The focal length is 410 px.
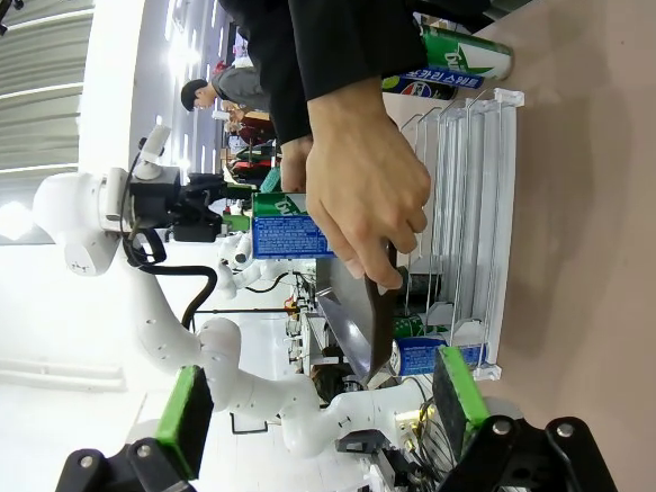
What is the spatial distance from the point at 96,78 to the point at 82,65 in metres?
0.275

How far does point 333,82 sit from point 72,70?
4675 mm

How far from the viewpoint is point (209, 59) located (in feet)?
16.460

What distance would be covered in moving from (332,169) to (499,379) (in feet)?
1.232

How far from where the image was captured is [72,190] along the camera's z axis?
1.669 feet

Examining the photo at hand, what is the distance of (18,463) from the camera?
239.8 cm

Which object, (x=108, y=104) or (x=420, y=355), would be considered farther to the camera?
(x=108, y=104)

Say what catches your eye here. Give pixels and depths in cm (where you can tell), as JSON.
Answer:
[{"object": "tray", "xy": [355, 309]}, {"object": "desk", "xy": [608, 203], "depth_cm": 32.4}]

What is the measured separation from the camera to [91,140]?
146.47 inches

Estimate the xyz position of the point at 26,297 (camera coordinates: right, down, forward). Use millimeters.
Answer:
(-3388, 550, 3684)

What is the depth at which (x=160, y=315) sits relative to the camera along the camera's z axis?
72.6 cm

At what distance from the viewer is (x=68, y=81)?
11.792 feet

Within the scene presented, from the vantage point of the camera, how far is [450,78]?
0.530 metres

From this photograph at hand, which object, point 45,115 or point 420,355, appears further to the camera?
point 45,115

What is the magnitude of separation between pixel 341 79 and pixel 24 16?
537.9cm

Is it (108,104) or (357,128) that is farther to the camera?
(108,104)

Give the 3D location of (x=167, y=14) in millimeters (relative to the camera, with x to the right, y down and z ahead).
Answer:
(-2015, -2891, 4259)

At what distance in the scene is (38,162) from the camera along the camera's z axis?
363.3 cm
